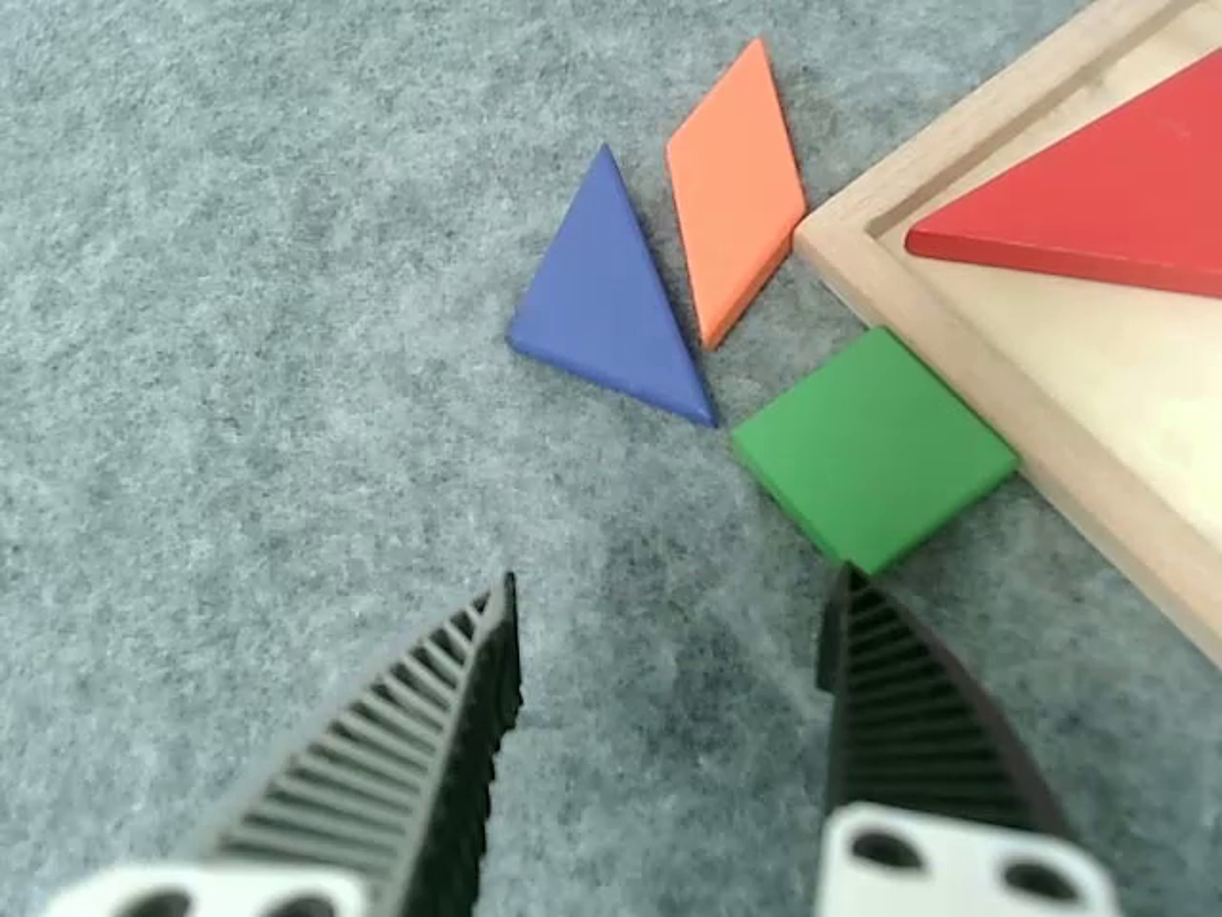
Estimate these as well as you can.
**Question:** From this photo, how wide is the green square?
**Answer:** 0.037 m

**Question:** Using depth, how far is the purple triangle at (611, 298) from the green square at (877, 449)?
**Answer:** 0.060 m

